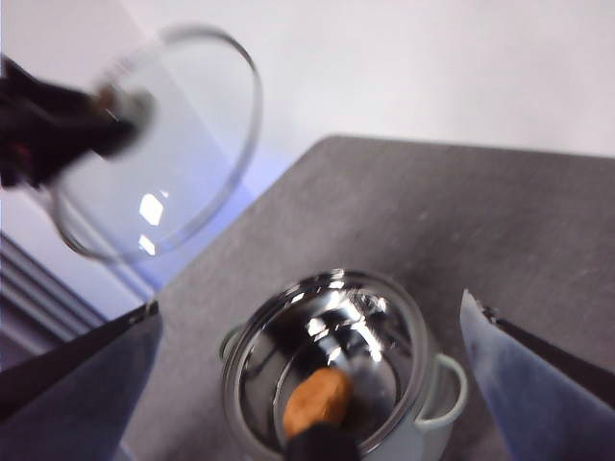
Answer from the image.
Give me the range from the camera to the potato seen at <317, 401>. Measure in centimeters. Somewhere near 46.1 cm.
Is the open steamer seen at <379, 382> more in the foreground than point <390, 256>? yes
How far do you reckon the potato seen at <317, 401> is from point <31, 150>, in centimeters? roughly 35.2 cm
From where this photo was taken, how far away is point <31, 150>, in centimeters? It's about 32.7 cm away.
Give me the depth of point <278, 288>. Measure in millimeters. About 770 mm from the camera.
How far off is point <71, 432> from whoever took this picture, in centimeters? Roughly 8.7 cm from the viewpoint.
